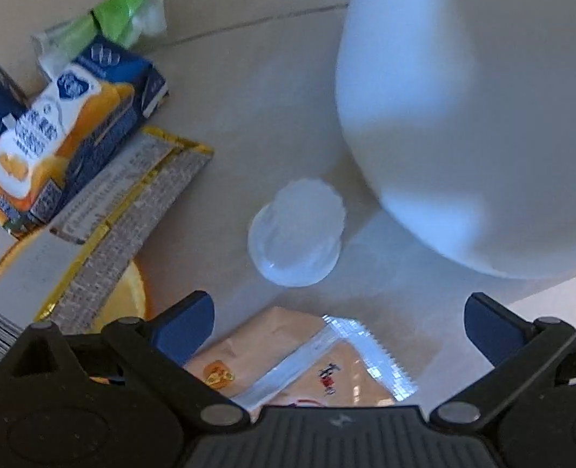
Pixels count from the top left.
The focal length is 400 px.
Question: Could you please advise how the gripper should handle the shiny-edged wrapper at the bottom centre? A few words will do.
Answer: Grip it gently to avoid crushing.

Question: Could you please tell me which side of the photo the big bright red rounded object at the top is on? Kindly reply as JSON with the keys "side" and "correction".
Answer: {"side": "right", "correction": "The big rounded object at the top is white or pale grey, not bright red."}

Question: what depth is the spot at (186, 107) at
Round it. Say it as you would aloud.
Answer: twenty-one centimetres

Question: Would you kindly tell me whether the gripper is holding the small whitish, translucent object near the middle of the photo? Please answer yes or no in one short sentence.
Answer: No, it is resting on the surface, clear of the gripper.

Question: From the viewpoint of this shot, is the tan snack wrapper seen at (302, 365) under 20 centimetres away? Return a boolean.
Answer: true

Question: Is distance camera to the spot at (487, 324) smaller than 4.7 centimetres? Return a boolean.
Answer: false

